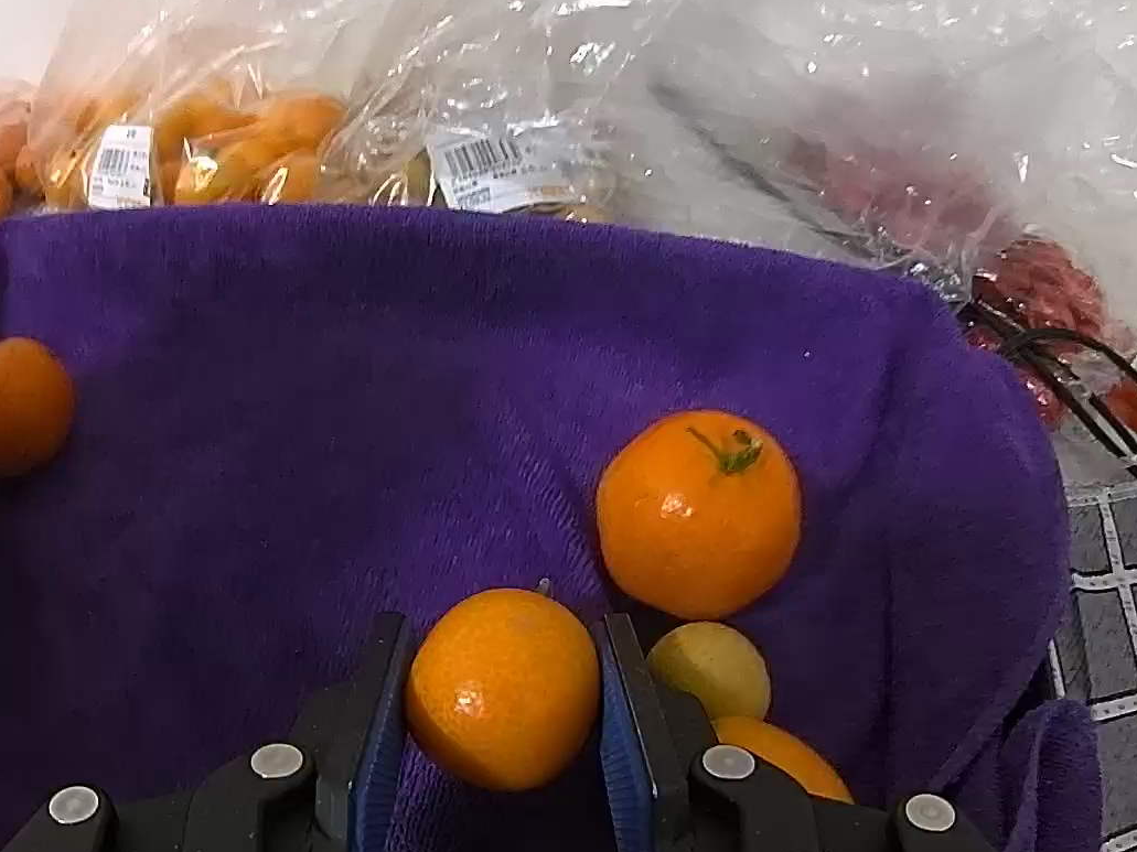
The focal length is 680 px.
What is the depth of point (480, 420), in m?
0.17
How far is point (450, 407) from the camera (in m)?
0.18
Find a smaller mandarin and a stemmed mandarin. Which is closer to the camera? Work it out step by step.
Smaller mandarin: at (504, 688), depth ≈ 9.7 cm
Stemmed mandarin: at (697, 511), depth ≈ 12.3 cm
Comparison: 9.7 < 12.3
Answer: smaller mandarin
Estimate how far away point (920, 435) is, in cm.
15.2
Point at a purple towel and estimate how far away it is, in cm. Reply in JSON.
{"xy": [381, 396], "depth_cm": 18.1}
